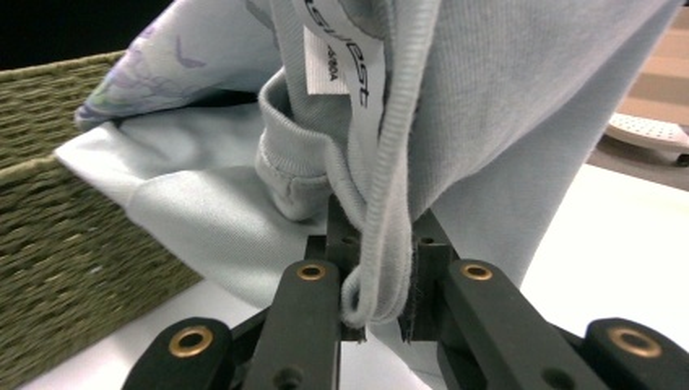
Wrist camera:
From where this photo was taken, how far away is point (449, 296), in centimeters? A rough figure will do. Close to 7 centimeters.
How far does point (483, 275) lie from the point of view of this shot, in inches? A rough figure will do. 3 inches, roughly.
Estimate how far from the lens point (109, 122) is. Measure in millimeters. Around 182 millimeters.
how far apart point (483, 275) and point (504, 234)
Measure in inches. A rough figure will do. About 2 inches apart.
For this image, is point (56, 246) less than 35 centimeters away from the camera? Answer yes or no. Yes
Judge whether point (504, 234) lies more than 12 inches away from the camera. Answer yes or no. No
